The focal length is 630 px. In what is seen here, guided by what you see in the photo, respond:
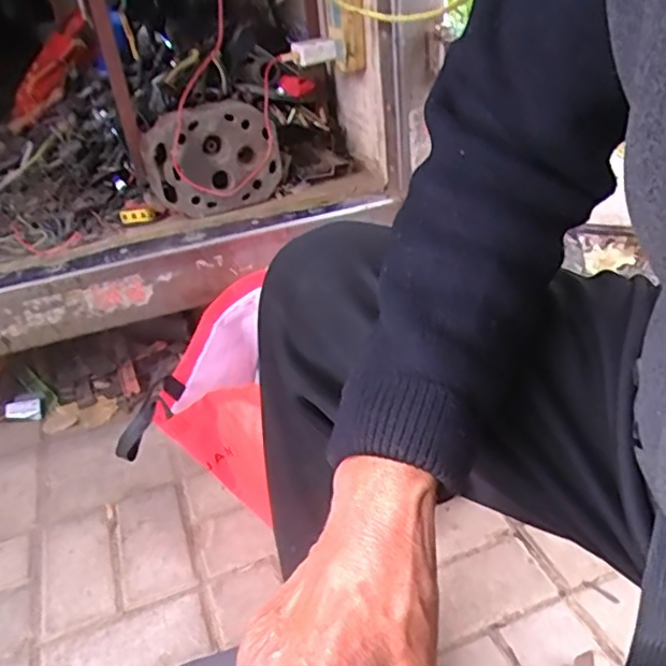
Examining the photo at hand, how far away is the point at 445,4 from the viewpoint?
0.919 meters

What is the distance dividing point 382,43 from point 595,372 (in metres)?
0.746

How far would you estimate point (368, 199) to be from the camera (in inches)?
41.79

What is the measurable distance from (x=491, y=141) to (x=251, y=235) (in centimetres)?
68.7

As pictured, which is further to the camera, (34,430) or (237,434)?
(34,430)

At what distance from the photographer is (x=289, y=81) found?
1135 millimetres

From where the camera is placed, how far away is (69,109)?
1.560 metres

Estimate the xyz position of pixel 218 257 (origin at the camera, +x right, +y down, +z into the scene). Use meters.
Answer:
(-0.177, -0.117, 0.978)

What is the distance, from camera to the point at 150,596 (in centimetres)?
79.5

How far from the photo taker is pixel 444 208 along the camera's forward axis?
33.7 centimetres

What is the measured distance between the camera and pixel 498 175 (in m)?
0.320

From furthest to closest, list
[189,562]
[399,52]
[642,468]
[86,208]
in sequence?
[86,208] > [399,52] > [189,562] > [642,468]

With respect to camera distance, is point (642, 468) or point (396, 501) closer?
point (396, 501)

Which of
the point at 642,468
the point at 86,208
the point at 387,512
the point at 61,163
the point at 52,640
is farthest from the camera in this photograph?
the point at 61,163

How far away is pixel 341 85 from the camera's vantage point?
1.154 metres

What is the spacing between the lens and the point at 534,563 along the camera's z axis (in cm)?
80.8

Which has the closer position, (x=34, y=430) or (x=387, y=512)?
(x=387, y=512)

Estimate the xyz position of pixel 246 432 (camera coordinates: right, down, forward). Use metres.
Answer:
(-0.108, 0.125, 0.791)

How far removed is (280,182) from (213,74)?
352mm

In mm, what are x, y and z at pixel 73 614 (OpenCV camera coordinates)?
(-324, 353, 789)

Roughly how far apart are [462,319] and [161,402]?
1.857 ft

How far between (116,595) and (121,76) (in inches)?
37.35

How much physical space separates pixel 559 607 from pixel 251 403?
0.440 meters
